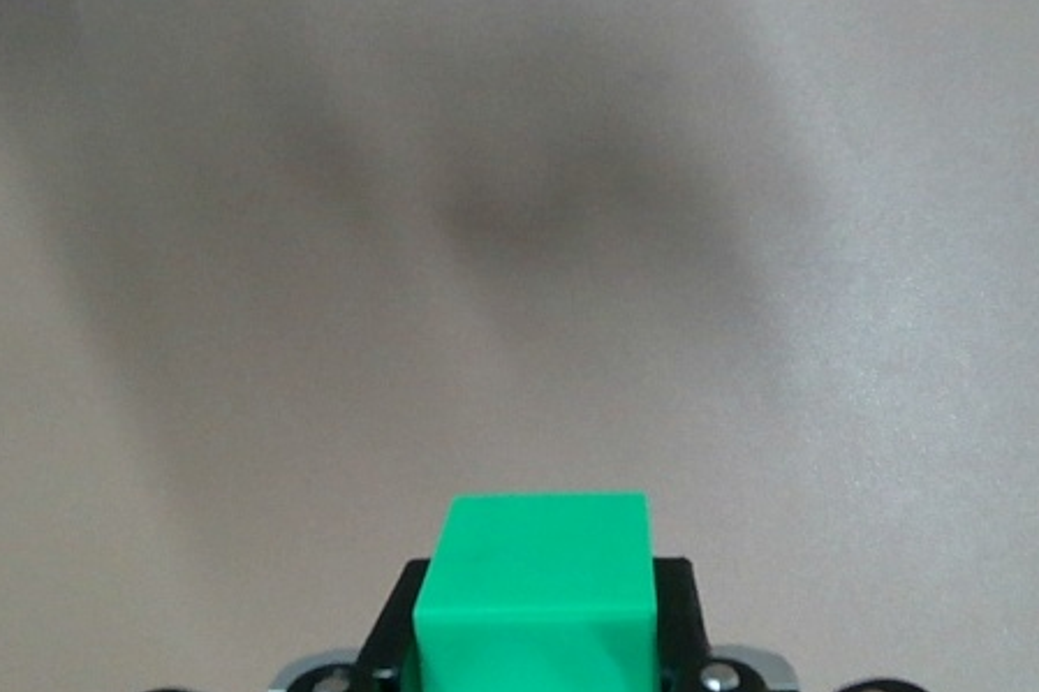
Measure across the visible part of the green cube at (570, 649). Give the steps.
Real span ≈ 3.3 cm
Edge pixels: (420, 653), (656, 648)
Span in the image = √((656 − 420)² + (653 − 648)²) = 236 px
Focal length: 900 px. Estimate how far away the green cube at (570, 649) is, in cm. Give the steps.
Depth = focal length × real span / span in the image = 900 × 3.3 / 236 = 12.6 cm
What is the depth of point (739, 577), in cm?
31.9
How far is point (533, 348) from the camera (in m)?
0.323
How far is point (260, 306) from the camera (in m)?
0.338
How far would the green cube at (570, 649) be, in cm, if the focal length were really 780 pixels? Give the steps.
Depth = focal length × real span / span in the image = 780 × 3.3 / 236 = 10.9 cm
